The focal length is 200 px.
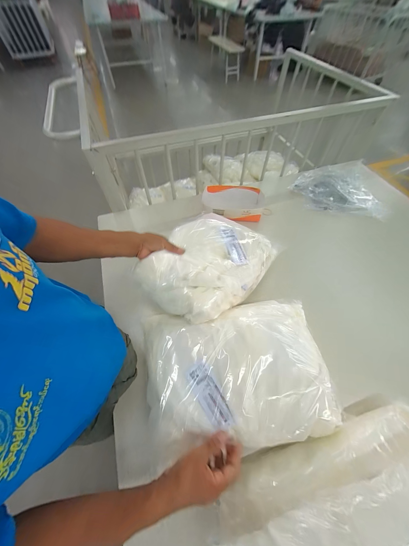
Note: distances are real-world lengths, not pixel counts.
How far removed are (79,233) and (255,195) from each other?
0.593m

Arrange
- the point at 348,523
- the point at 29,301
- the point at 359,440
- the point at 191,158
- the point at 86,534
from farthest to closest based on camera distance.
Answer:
the point at 191,158 > the point at 359,440 > the point at 348,523 > the point at 86,534 > the point at 29,301

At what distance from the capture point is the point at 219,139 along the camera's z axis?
4.202ft

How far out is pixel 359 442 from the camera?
1.179 ft

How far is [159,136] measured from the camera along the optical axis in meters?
0.608

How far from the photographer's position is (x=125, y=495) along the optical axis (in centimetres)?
28.8

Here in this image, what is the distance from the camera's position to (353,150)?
90.6 centimetres

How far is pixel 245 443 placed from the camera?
367 millimetres

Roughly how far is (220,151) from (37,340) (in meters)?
1.494

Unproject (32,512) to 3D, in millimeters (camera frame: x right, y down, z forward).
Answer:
(-227, 317, 267)

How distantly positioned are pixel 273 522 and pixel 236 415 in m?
0.133

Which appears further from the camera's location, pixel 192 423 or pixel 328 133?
pixel 328 133

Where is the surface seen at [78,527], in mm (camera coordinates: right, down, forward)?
(-157, 317, 251)

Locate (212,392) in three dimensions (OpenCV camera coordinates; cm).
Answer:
(1.7, 23.2, 39.2)

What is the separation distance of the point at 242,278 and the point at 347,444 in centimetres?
36.9

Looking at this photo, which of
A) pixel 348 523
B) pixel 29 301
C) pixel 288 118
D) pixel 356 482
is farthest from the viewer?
pixel 288 118

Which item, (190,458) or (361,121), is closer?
(190,458)

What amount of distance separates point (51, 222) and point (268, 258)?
0.537 metres

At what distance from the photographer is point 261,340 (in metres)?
0.429

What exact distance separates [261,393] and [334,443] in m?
0.149

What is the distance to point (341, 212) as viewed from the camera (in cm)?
73.5

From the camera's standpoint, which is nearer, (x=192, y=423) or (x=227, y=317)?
(x=192, y=423)

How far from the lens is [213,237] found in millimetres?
552
